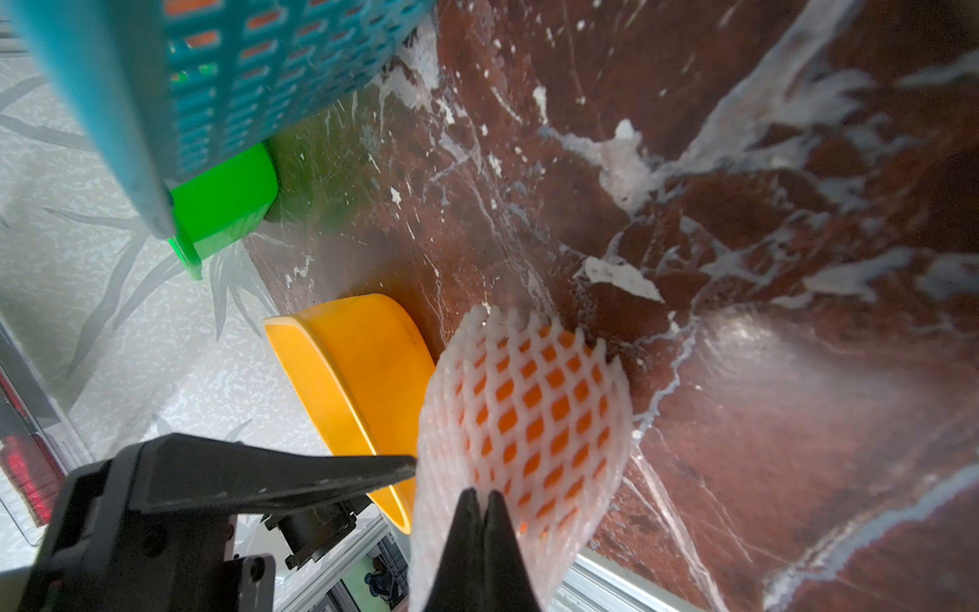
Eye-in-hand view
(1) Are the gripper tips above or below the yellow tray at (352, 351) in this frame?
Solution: below
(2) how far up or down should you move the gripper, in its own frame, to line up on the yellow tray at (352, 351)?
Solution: down by 2.5 cm
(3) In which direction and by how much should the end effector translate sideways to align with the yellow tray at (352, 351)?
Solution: left by 7.6 cm
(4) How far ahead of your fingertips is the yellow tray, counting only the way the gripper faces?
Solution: 10.8 cm
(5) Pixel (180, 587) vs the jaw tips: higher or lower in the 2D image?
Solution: lower
